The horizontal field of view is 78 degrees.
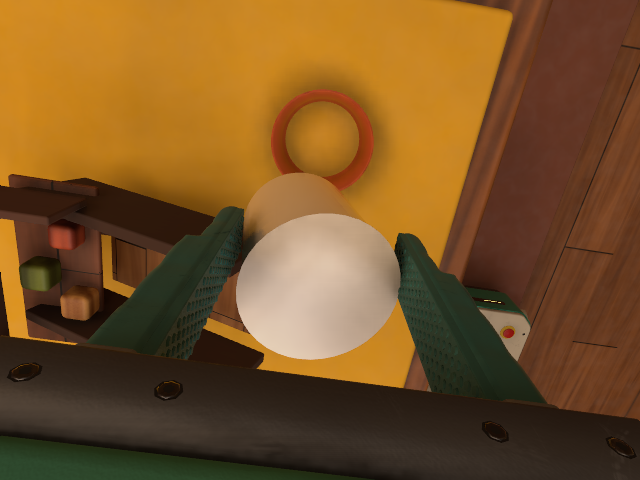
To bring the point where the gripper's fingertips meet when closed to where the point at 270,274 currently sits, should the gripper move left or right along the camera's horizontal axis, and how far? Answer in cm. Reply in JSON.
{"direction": "left", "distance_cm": 2.1}

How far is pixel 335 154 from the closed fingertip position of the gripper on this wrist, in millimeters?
331

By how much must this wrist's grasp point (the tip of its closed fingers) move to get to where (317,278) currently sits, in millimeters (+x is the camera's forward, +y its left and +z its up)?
(-31, 0, -16)

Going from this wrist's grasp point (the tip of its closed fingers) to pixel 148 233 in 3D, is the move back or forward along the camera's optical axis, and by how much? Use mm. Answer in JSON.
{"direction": "forward", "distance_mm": 138}

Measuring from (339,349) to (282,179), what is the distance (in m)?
0.103

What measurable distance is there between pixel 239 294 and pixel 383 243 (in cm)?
6.8

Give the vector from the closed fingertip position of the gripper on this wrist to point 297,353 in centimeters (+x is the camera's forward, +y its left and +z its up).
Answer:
(-1.6, 1.0, -5.4)

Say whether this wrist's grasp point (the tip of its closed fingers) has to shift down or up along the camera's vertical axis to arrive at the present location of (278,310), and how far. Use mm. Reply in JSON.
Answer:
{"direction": "down", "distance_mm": 31}

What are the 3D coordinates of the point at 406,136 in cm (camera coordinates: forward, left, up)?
(51.0, -11.1, 13.3)

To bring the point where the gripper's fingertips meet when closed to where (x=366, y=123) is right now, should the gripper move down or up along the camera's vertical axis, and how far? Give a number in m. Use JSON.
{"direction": "up", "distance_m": 0.140}

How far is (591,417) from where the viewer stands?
79 mm

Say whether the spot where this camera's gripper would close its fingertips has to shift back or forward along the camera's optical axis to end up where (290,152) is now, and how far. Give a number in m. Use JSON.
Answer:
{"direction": "forward", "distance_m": 0.310}

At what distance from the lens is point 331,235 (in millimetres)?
171

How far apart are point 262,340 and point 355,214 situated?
74 mm

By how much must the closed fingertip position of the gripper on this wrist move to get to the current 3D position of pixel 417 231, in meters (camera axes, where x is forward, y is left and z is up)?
(0.349, -0.138, 0.013)

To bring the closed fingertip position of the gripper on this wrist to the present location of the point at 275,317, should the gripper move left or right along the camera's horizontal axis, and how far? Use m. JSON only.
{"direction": "left", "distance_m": 0.020}

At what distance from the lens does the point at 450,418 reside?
0.073m

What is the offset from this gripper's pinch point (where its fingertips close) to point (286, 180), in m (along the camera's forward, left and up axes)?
(0.022, 0.019, 0.036)

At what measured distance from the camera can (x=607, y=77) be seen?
1177mm

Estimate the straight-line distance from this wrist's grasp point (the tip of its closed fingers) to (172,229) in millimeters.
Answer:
205
